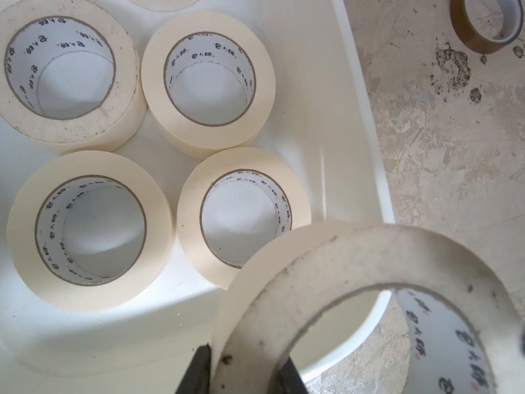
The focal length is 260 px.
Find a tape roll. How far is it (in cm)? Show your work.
Pixel: (204, 37)
Endpoints: (188, 14), (229, 148)
Size in the image = sqrt((229 - 188)**2 + (148 - 14)**2) = 140 px
Real size ~ 11.6 cm
Depth = focal length * real size / size in the image = 260 * 11.6 / 140 = 21.5 cm
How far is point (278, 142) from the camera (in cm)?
26.5
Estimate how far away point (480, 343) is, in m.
0.083
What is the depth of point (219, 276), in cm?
21.0
